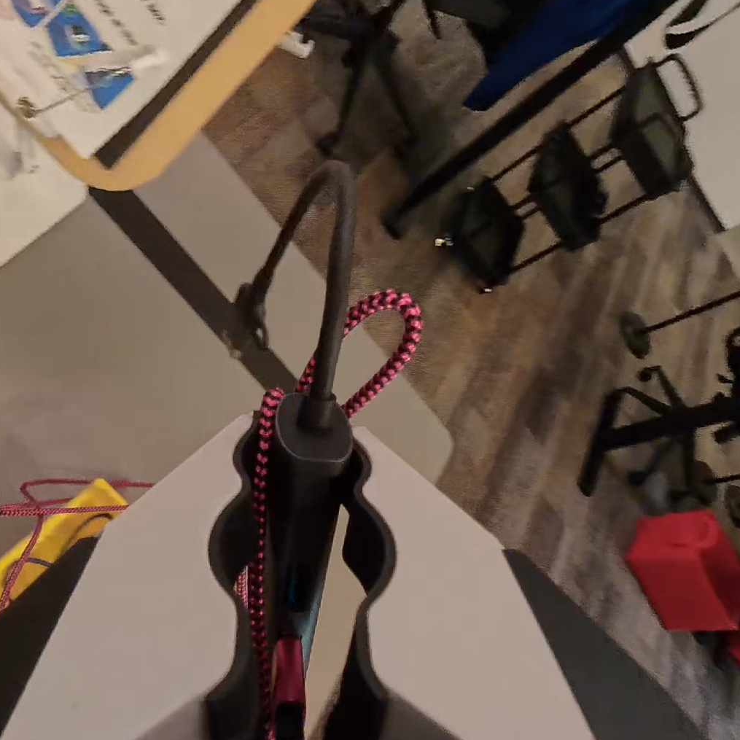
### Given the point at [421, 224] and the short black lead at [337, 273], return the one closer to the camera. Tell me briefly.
The short black lead at [337, 273].

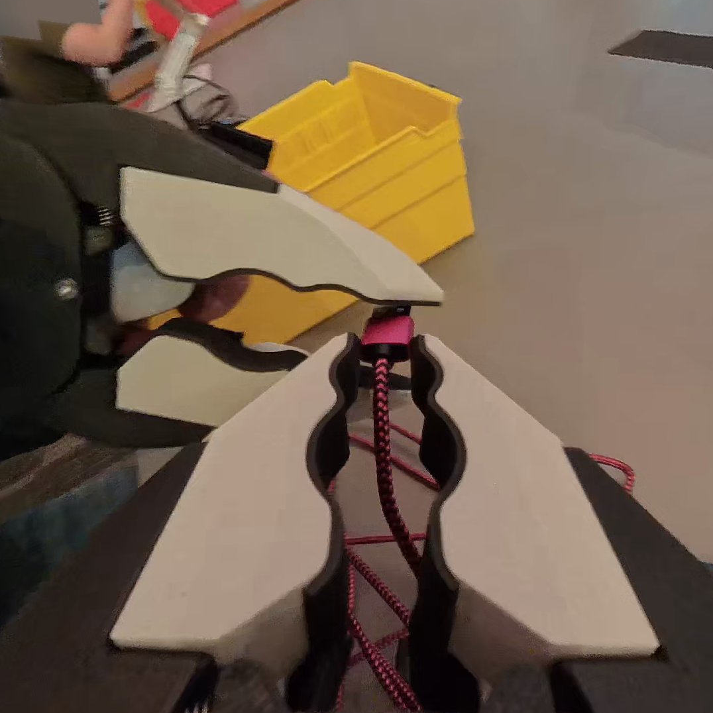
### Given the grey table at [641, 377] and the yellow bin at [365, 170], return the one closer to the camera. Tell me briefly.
The grey table.

